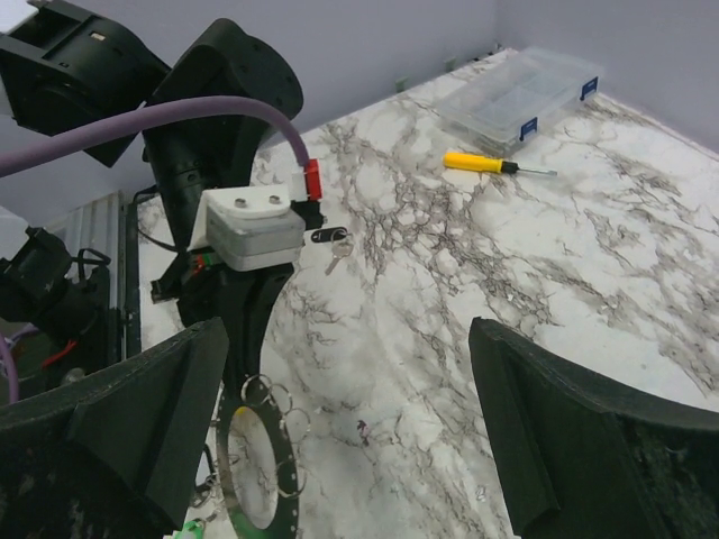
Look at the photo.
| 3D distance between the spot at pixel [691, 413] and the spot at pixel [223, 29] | 27.7 cm |
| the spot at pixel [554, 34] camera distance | 68.7 cm |
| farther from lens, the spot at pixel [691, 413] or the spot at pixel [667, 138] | The spot at pixel [667, 138] |
